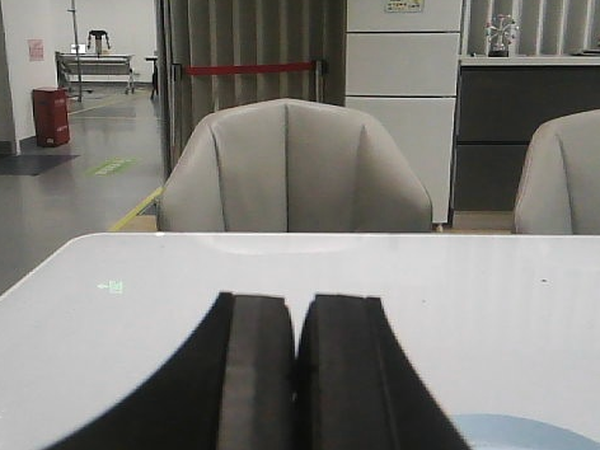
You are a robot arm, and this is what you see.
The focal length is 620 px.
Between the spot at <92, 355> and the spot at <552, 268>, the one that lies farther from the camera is the spot at <552, 268>.
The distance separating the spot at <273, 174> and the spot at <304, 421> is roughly 1116 millimeters.
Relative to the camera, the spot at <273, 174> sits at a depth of 1191 millimeters.
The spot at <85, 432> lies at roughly 73 millimeters from the camera.
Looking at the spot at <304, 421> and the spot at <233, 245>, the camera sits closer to the spot at <304, 421>.
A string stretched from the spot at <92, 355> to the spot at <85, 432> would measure 535 millimeters.
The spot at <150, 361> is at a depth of 562 millimeters.
